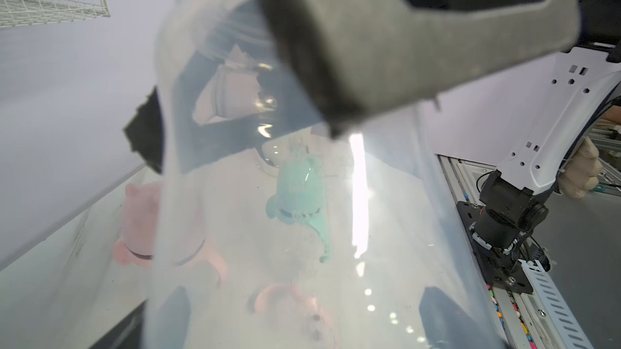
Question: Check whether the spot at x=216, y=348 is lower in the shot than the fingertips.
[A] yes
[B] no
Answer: A

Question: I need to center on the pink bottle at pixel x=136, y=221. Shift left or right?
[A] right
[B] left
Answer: B

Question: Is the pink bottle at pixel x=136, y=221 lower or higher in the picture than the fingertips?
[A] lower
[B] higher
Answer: B

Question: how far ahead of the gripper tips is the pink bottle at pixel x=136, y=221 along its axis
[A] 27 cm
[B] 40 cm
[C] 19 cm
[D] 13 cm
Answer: D

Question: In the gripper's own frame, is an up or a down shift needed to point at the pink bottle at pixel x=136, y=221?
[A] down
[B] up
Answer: A

